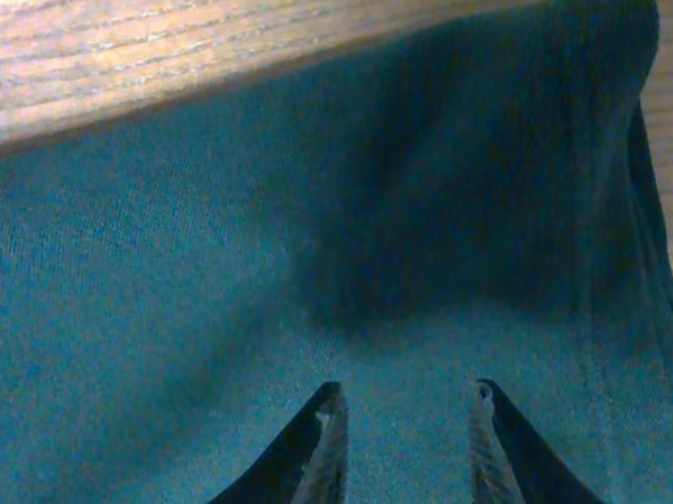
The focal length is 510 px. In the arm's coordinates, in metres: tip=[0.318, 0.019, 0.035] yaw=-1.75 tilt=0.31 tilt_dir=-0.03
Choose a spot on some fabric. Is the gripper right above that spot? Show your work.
Fabric: at (372, 225)
Going straight down, the gripper lands at: (415, 345)
Error right in the image ≈ -0.012 m
Error up in the image ≈ 0.033 m
Image right, in the arm's axes = (cos(yaw), sin(yaw)) = (cos(-1.75), sin(-1.75)) = (-0.178, -0.984)
Image up, in the arm's axes = (-sin(yaw), cos(yaw)) = (0.984, -0.178)
Move = error right × image right + error up × image up = -0.012 × (-0.178, -0.984) + 0.033 × (0.984, -0.178) = (0.035, 0.006) m
New position = tip + move = (0.318, 0.019) + (0.035, 0.006) = (0.353, 0.025) m
Distance to move = √(0.035² + 0.006²) = 0.036 m
Lined up (within 0.02 m)? 0.036 ≥ 0.02, so no
